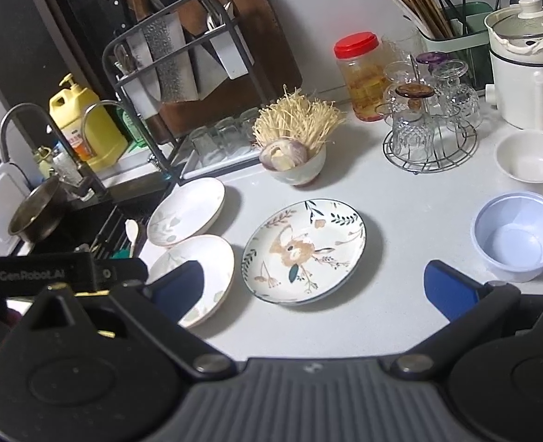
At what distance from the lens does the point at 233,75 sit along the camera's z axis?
61.6cm

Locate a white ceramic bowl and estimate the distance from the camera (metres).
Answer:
[532, 162], 0.406 metres

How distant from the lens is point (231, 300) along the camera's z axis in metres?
0.50

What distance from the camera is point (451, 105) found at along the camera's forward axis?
1.493ft

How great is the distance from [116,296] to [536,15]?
60.3 centimetres

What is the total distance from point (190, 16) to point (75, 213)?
826mm

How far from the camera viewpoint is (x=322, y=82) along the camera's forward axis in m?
0.74

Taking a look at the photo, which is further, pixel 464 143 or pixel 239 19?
pixel 239 19

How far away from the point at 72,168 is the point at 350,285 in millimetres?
929

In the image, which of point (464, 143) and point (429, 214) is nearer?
point (429, 214)

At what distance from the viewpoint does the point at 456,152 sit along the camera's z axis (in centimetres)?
49.3

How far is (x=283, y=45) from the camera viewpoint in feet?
2.12

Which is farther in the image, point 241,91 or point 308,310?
point 241,91

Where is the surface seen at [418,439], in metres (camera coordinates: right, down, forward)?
(0.020, 0.032, 0.039)

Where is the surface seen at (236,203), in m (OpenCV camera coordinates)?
(-0.068, -0.033, 0.671)

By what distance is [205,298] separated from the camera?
52.0cm

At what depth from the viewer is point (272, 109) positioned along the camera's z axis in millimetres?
609

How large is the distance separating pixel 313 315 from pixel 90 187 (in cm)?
85.2
